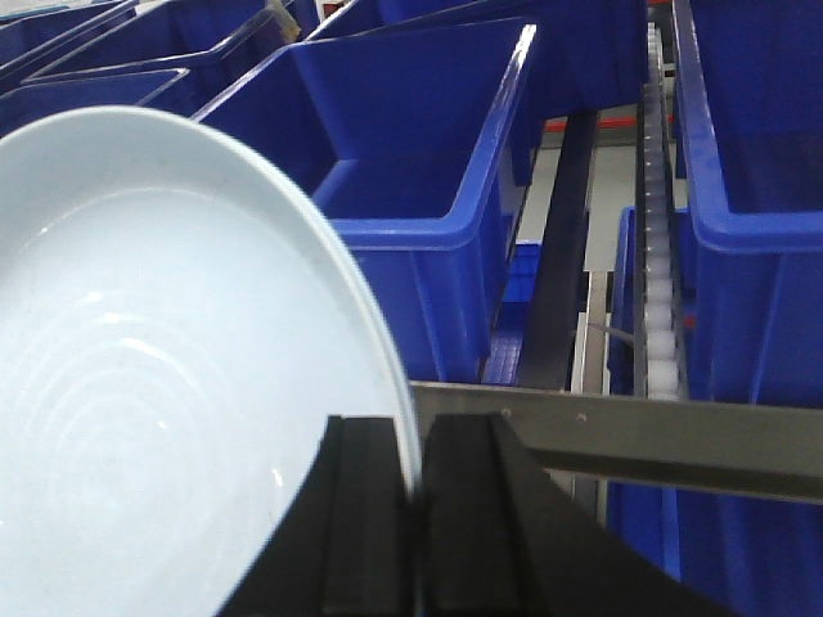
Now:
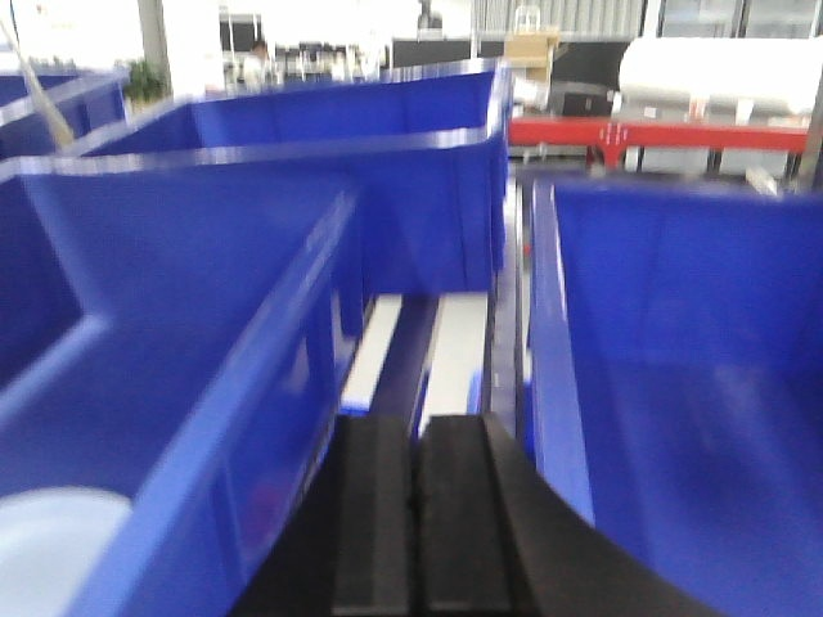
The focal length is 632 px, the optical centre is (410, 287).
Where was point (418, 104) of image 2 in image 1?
out of view
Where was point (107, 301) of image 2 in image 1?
[352, 145]
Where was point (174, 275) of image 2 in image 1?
[398, 116]
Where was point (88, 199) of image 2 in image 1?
[338, 65]
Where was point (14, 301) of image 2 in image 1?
[298, 143]
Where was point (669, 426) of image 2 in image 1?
[786, 174]
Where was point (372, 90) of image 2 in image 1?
out of view
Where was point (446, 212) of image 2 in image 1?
[602, 37]
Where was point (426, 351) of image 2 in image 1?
[590, 147]
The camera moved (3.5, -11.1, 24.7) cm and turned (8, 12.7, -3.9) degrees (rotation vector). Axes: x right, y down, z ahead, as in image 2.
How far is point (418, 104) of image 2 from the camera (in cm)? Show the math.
Same point in image 1: out of view, so can't triangulate
Depth by eye ≈ 89.7 cm
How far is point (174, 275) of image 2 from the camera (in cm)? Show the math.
Same point in image 1: (398, 116)
Lens distortion: small
With the camera's turn undone = (398, 116) rotated by (-8, -12.7, 3.9) degrees = (266, 200)
Parallax in x = 266 - 174 = 92 px
Pixels from centre = 266 - 410 = -144 px
Depth = (focal length * move right - pixels from centre * move ahead) / parallax = (632 * 3.5 - (-144) * 24.7) / 92 = (2212 - (-3556.8)) / 92 = 5768.8 / 92 = 62.7 cm
